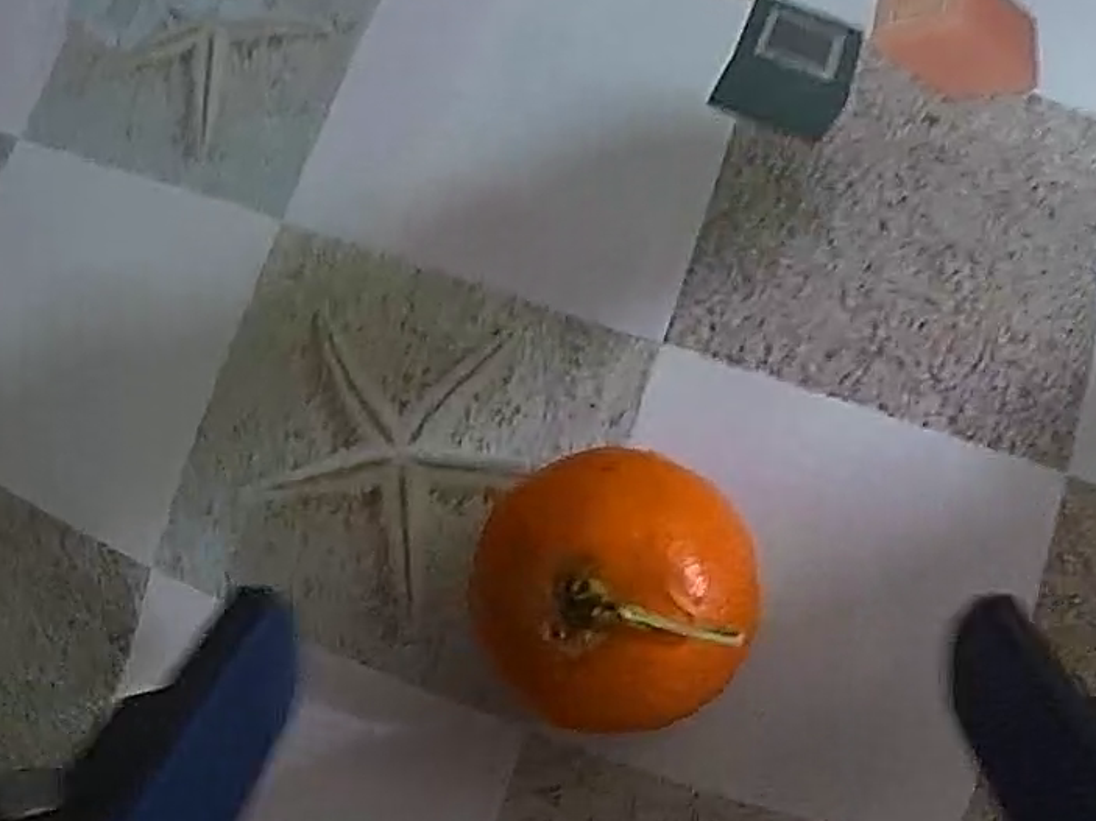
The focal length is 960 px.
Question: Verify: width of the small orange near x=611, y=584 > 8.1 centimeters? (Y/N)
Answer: N.

